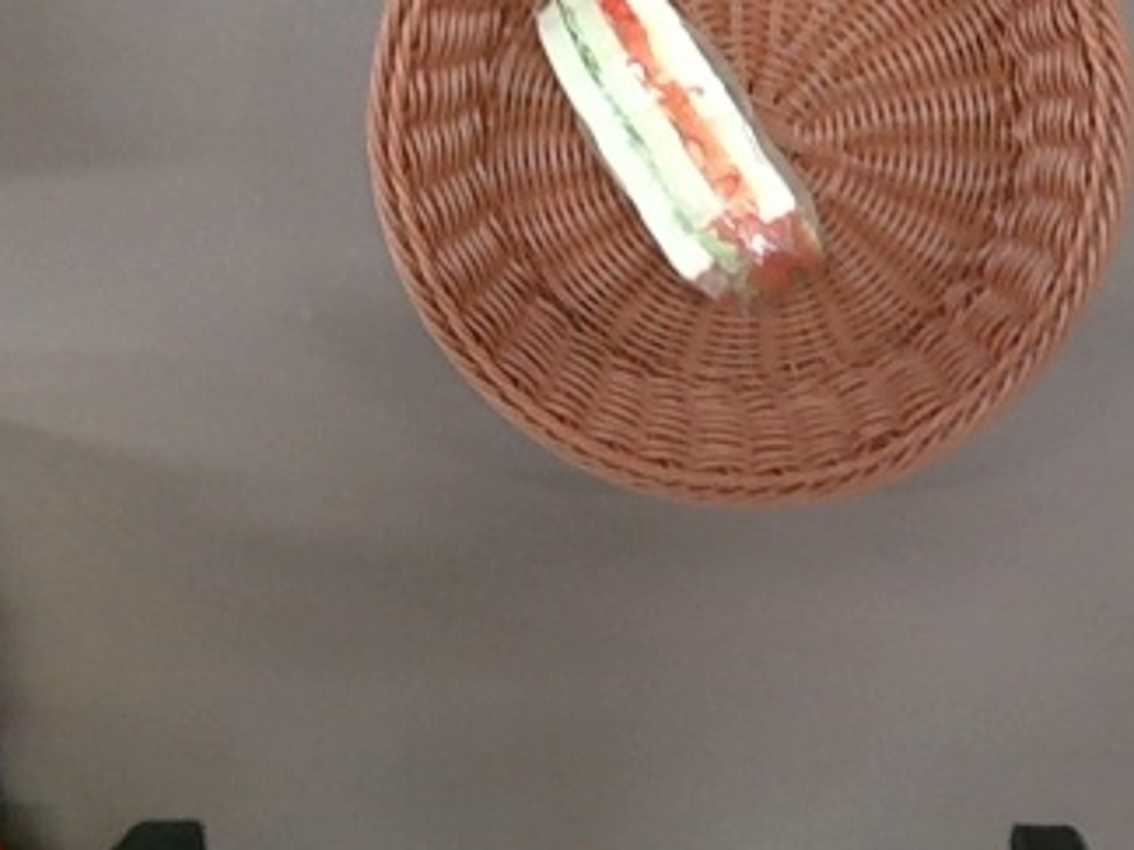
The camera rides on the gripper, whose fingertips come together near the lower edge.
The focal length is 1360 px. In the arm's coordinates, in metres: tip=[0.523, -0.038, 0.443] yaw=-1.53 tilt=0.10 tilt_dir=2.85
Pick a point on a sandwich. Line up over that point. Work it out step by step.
Sandwich: pixel (684, 131)
Going straight down, the gripper lands at: (718, 268)
Gap right in the image: about -0.008 m
Gap up in the image: about 0.064 m
Image right, in the arm's axes = (cos(yaw), sin(yaw)) = (cos(-1.53), sin(-1.53)) = (0.041, -0.999)
Image up, in the arm's axes = (-sin(yaw), cos(yaw)) = (0.999, 0.041)
Move = gap right * image right + gap up * image up = -0.008 * (0.041, -0.999) + 0.064 * (0.999, 0.041) = (0.064, 0.011) m
New position = tip + move = (0.523, -0.038) + (0.064, 0.011) = (0.587, -0.027) m
Distance to move = sqrt(0.064^2 + 0.011^2) = 0.065 m
Lined up before the move (within 0.02 m)? 0.065 >= 0.02, so no
